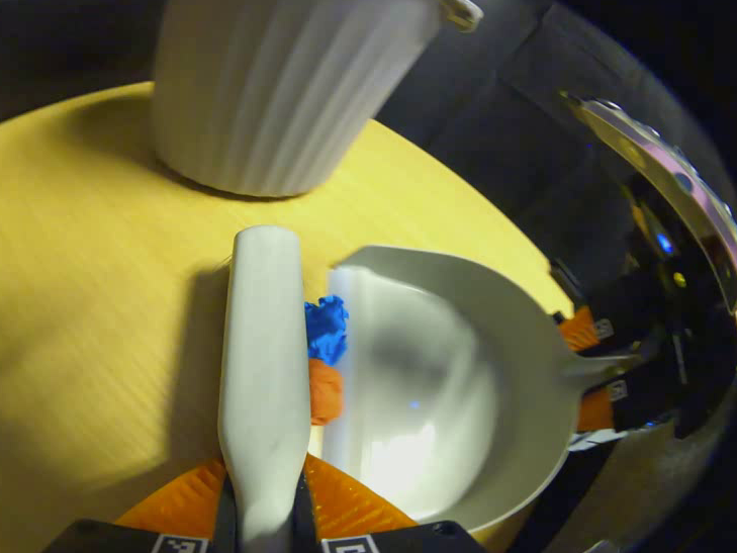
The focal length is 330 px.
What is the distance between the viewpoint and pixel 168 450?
0.120 m

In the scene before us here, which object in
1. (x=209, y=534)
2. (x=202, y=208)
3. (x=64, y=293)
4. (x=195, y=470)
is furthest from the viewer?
(x=202, y=208)

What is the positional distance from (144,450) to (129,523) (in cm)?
7.8

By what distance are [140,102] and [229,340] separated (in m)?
0.383

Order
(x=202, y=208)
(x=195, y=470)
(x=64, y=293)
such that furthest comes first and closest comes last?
(x=202, y=208) → (x=64, y=293) → (x=195, y=470)

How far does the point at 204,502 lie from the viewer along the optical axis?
7.4 centimetres

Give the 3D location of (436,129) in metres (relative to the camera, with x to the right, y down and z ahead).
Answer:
(0.156, -0.320, 0.571)

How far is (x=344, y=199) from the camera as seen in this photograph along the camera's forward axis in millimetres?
315

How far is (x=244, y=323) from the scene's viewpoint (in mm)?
121

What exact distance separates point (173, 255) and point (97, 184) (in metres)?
0.111

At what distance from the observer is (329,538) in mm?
67

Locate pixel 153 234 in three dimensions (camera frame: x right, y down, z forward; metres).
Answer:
(-0.146, -0.038, 0.187)

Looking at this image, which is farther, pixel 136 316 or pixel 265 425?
pixel 136 316

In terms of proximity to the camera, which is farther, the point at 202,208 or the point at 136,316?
the point at 202,208

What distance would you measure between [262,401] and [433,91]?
622 millimetres

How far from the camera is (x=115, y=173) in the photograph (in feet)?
0.655

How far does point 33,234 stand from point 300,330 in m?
0.209

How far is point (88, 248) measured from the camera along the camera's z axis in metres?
0.154

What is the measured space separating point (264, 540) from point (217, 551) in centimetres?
2.9

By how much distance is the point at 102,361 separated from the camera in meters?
0.125

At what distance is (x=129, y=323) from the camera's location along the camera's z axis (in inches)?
5.75

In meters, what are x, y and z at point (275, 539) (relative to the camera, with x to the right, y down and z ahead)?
(-0.022, 0.104, 0.074)

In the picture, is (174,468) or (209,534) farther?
(174,468)
